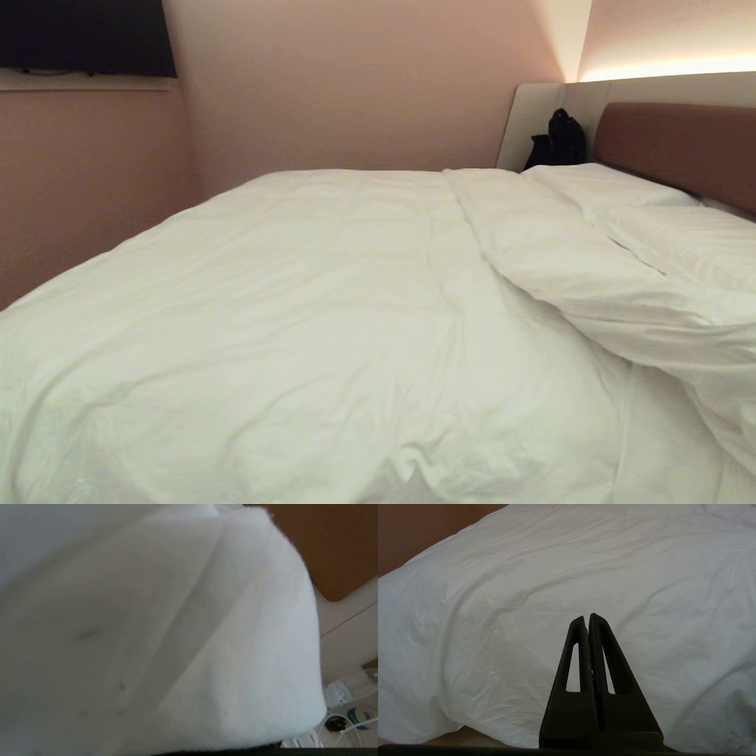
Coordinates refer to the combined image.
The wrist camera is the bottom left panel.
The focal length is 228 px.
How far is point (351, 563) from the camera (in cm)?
69.9
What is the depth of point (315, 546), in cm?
74.9
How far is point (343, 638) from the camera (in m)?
0.768
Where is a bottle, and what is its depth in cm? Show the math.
Location: (361, 684)
Opposite edges: (357, 671), (367, 695)
Apparent size = √((367 - 357)² + (695 - 671)²) = 26 px
Real size ≈ 8.0 cm
Depth = focal length × real size / apparent size = 228 × 8.0 / 26 = 70.2 cm
